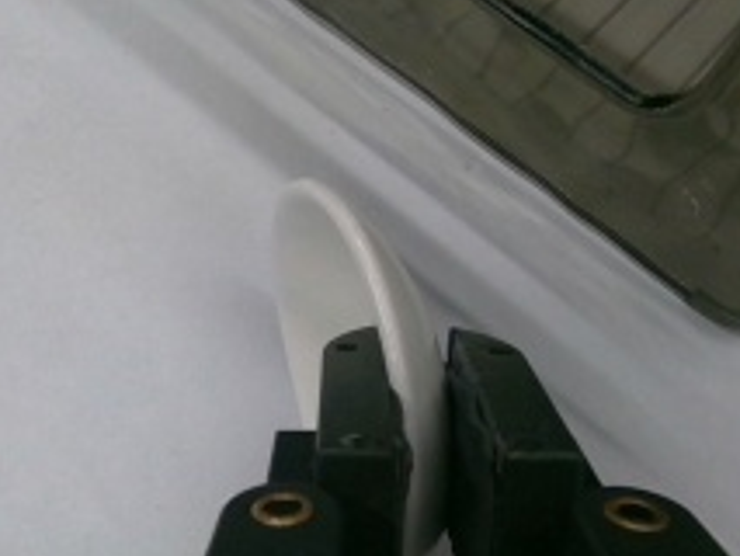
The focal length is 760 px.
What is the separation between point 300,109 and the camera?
14.5 centimetres

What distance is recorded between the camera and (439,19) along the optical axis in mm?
127

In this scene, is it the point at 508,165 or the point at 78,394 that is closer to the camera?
the point at 78,394

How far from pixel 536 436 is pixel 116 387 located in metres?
0.073

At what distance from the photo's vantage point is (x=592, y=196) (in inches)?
5.13

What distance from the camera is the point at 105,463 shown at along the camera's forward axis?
0.371 feet

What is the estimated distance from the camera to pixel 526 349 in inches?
5.00

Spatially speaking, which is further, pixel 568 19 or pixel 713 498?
pixel 568 19

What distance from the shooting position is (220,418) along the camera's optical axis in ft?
0.385

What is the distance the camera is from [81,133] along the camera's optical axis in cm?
13.9

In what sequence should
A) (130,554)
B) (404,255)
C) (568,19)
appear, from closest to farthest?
(130,554), (404,255), (568,19)

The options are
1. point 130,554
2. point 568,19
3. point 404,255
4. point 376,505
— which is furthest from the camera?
point 568,19

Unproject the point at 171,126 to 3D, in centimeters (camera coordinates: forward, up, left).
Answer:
(14.1, 2.8, 3.7)

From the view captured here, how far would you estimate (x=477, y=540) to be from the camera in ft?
0.240

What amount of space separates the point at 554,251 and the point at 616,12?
57mm

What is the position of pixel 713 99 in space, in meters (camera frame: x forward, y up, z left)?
(0.102, 0.023, -0.045)

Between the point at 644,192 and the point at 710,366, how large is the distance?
0.032m

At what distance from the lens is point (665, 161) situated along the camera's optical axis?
115mm

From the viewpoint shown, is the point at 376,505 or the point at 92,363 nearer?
the point at 376,505

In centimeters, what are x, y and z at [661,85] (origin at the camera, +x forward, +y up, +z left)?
(15.1, 3.7, -5.6)

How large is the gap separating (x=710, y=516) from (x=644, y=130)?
0.198 feet

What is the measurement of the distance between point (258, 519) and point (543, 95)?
85 mm

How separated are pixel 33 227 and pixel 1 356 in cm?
2.4
